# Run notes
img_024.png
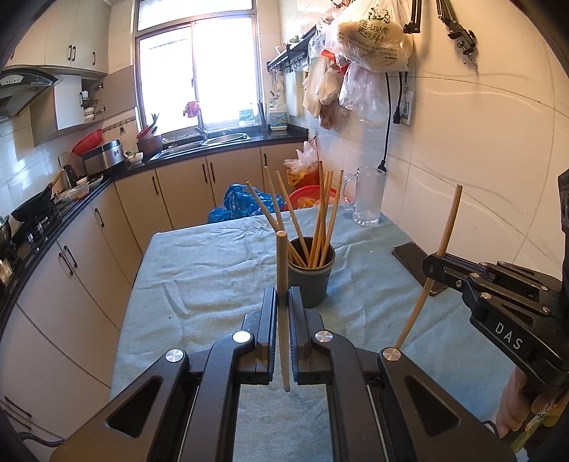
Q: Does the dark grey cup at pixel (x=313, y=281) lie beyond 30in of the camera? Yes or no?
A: no
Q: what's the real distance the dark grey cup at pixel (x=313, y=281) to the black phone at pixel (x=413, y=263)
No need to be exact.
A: approximately 11in
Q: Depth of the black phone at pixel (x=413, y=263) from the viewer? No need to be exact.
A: approximately 17in
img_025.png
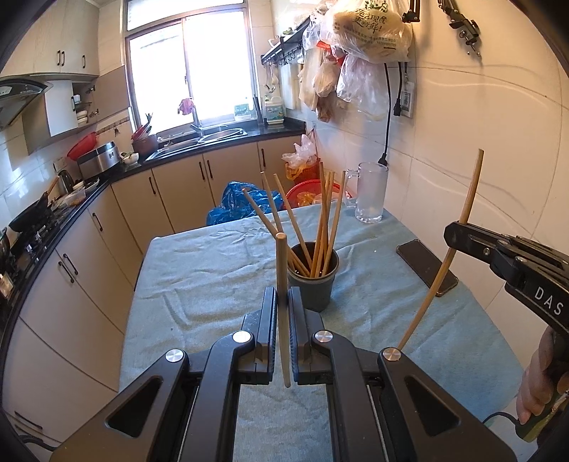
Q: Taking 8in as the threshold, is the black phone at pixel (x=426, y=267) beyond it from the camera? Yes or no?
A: yes
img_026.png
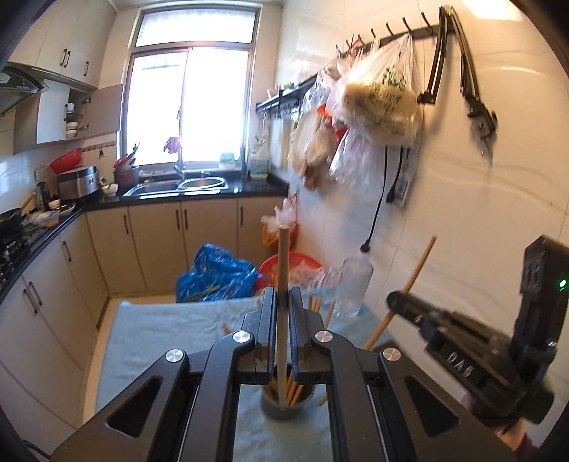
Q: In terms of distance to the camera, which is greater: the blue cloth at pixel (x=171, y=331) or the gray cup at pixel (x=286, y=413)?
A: the blue cloth
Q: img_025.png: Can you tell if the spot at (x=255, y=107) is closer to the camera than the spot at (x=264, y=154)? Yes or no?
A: no
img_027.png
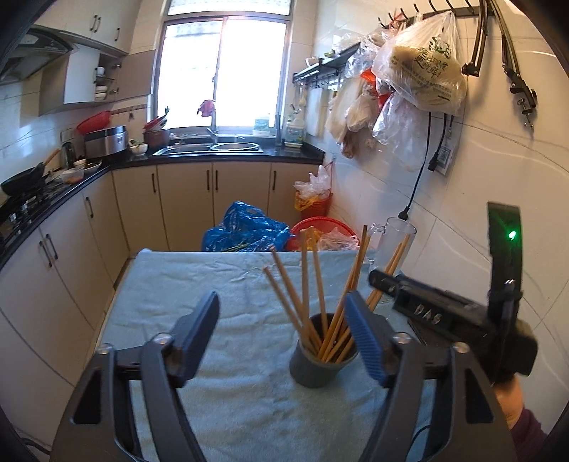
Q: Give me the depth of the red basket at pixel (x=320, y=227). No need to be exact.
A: approximately 39in
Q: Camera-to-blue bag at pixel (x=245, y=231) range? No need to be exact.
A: approximately 34in
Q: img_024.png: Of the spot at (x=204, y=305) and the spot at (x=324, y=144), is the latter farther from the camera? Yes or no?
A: yes
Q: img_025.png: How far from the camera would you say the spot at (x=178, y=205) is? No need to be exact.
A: approximately 55in
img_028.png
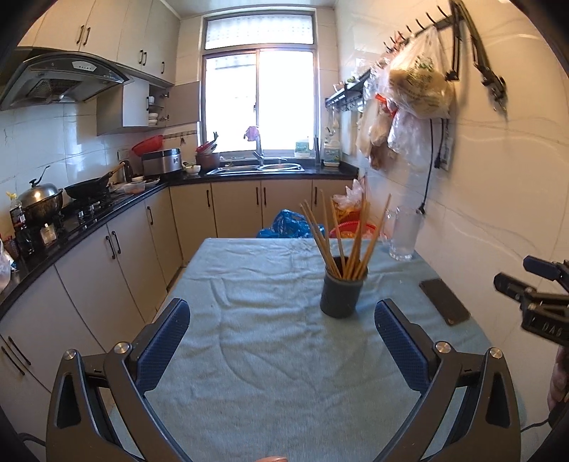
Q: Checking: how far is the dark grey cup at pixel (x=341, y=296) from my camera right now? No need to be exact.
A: approximately 15in
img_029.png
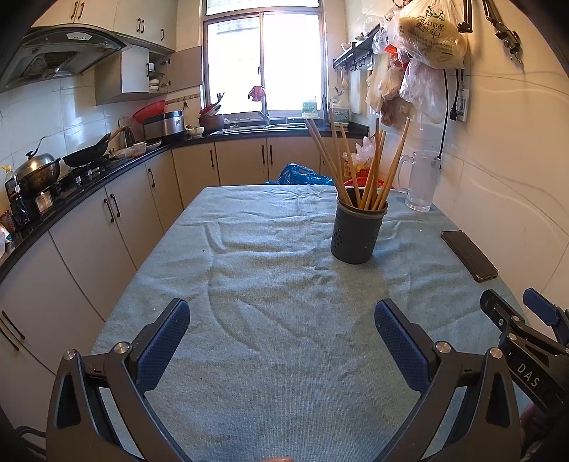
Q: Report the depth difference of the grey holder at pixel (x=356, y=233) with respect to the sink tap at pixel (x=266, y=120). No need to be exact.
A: approximately -52in
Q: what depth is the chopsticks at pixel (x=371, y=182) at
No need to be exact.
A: approximately 13in
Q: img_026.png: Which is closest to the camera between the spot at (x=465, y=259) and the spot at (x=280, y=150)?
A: the spot at (x=465, y=259)
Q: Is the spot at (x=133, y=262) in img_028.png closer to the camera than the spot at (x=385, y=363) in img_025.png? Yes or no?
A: no
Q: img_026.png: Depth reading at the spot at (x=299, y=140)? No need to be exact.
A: approximately 42in
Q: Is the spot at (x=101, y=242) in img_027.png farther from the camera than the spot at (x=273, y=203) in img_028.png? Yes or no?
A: no
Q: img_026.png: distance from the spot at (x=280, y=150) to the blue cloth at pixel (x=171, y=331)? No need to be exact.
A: approximately 52in
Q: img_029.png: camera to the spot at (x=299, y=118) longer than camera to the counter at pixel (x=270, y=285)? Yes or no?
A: yes
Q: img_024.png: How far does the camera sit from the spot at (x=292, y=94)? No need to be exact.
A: approximately 54in
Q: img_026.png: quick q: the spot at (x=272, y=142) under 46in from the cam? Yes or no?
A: no
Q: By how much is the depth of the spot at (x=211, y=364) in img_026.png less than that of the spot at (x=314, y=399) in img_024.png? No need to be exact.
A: 7in
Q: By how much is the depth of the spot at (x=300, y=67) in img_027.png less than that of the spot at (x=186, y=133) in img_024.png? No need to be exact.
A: 10in
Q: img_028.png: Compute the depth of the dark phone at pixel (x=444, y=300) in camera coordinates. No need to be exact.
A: approximately 16in
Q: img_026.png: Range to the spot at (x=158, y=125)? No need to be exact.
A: approximately 58in
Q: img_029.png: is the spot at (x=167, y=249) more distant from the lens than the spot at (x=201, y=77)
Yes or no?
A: no
